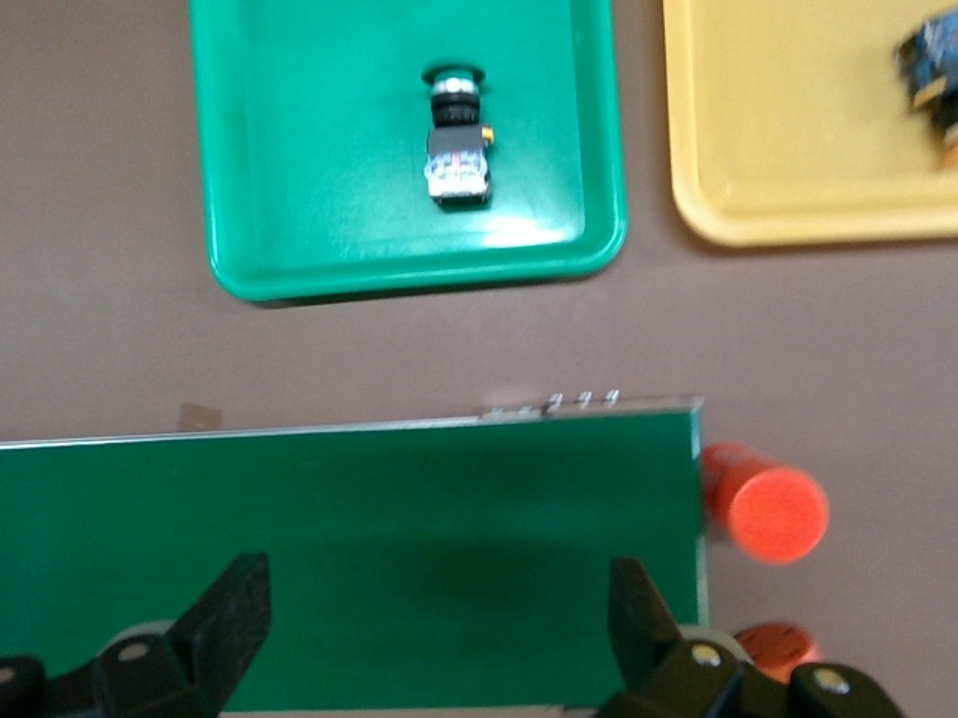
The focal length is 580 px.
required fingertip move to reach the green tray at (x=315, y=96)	left: 4 inches, up: 8 inches, forward: 9 inches
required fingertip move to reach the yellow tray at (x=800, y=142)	right: 8 inches, up: 7 inches, forward: 8 inches
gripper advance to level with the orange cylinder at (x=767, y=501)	4 inches
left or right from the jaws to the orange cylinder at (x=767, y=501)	right
